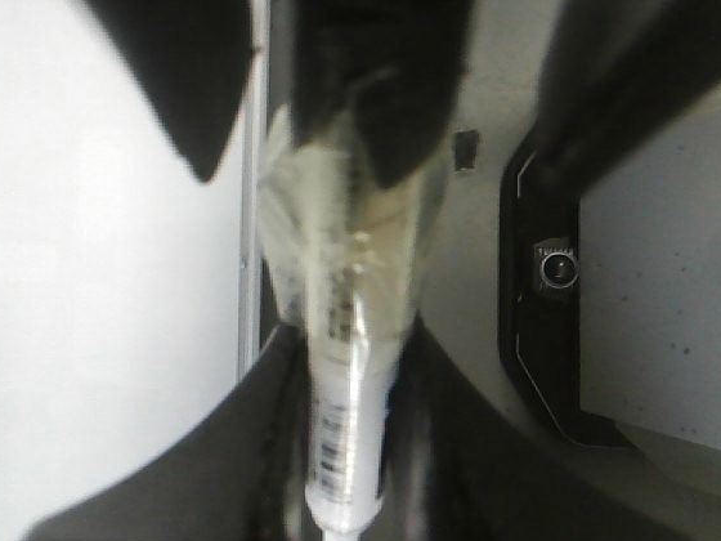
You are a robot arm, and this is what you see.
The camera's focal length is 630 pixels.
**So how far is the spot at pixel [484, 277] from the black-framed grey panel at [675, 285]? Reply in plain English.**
Taking depth into account, the spot at pixel [484, 277] and the black-framed grey panel at [675, 285] are 17.7 inches apart.

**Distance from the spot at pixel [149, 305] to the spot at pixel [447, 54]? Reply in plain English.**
distance from the spot at pixel [447, 54] to the spot at pixel [149, 305] is roughly 12.6 inches

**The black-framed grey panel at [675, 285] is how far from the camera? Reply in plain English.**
Relative to the camera, the black-framed grey panel at [675, 285] sits at a depth of 25.1 inches.

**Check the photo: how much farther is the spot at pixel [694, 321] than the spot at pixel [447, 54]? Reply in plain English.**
Depth-wise, the spot at pixel [694, 321] exceeds the spot at pixel [447, 54] by 20.9 inches.

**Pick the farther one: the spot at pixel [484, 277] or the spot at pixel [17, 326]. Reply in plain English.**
Of the spot at pixel [484, 277] and the spot at pixel [17, 326], the one with the larger depth is the spot at pixel [484, 277].

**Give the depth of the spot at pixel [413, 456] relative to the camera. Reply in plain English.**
The distance between the lens and the spot at pixel [413, 456] is 3.8 inches.

